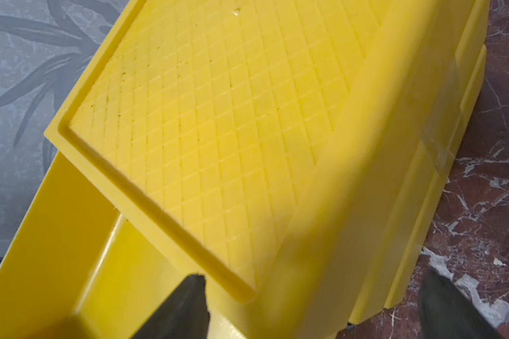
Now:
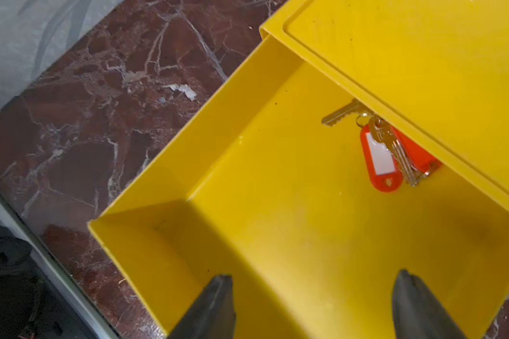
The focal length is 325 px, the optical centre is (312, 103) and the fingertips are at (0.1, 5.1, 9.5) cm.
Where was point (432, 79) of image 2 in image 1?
[184, 137]
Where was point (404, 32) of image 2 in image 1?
[167, 84]
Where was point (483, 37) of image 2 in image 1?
[244, 58]
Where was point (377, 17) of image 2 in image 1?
[146, 76]
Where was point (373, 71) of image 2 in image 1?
[132, 148]
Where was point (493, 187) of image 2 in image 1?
[214, 282]
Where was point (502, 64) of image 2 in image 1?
[260, 87]
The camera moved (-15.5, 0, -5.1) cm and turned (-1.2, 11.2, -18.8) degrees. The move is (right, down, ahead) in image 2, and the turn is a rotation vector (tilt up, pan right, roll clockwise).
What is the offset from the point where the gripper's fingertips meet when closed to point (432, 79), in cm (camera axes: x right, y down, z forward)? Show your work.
Same point in image 1: (184, 137)
Lens distortion: small
Without the rotation = (184, 137) rotated by (1.2, -11.2, 18.8) degrees = (101, 75)
Disparity in x = 101 - 432 = -331 px
Pixels from centre = 101 - 312 = -211 px
Depth = (focal length * move right - pixels from centre * move ahead) / disparity = (325 * (-15.5) - (-211) * (-5.1)) / (-331) = (-5037.5 - 1076.1) / (-331) = -6113.6 / (-331) = 18.5 cm
Right of the camera = (x - centre x) * depth / focal length = (432 - 312) * 18.5 / 325 = 6.8 cm
Down from the camera = (y - centre y) * depth / focal length = (79 - 103) * 18.5 / 325 = -1.4 cm
From the fingertips = (right, down, depth) - fingertips = (6.8, -1.4, 18.5) - (0.1, 5.1, 9.5) = (6.7, -6.5, 9.0) cm
Between the fingers? no
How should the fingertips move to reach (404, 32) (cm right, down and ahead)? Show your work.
Same point in image 1: (167, 84)
Lens distortion: small
Without the rotation = (167, 84) rotated by (1.2, -11.2, 18.8) degrees = (100, 12)
Disparity in x = 100 - 404 = -304 px
Pixels from centre = 100 - 312 = -212 px
Depth = (focal length * move right - pixels from centre * move ahead) / disparity = (325 * (-15.5) - (-212) * (-5.1)) / (-304) = (-5037.5 - 1081.2) / (-304) = -6118.7 / (-304) = 20.1 cm
Right of the camera ~ 5.7 cm
Down from the camera ~ -4.1 cm
From the fingertips = (right, down, depth) - fingertips = (5.7, -4.1, 20.1) - (0.1, 5.1, 9.5) = (5.6, -9.2, 10.6) cm
Between the fingers? no
